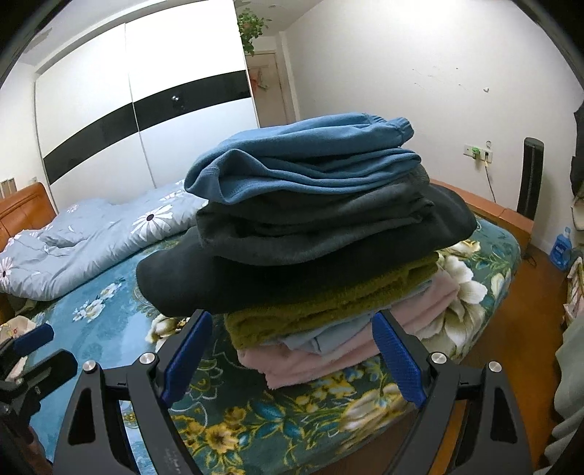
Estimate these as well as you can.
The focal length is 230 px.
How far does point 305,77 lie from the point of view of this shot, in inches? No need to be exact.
I'd estimate 95 in.
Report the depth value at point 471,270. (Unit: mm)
309 mm, roughly.
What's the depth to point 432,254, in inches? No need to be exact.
Its depth is about 9 in.
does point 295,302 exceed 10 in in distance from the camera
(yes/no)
no
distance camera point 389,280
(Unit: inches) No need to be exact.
Somewhere near 9 in.
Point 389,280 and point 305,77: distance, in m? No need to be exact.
It's about 3.28 m.
